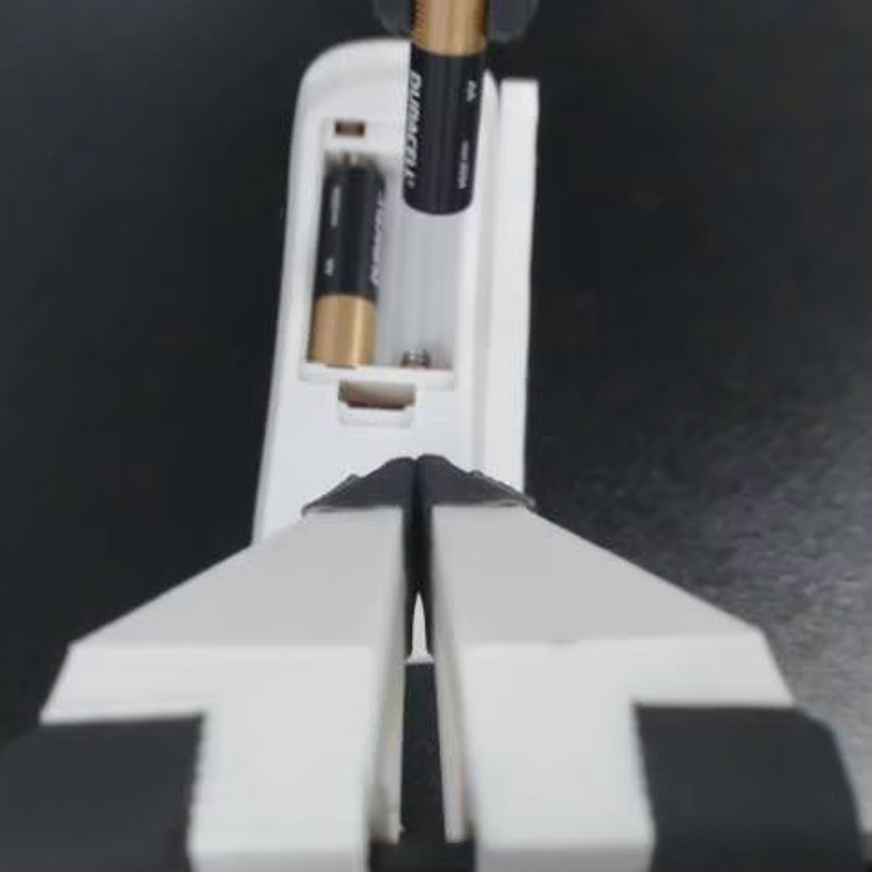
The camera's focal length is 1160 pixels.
How broad is the battery at pixel [353, 182]? Answer: approximately 1.2 cm
Give me the range from the camera to the battery at pixel [353, 182]. Answer: approximately 25.2 cm
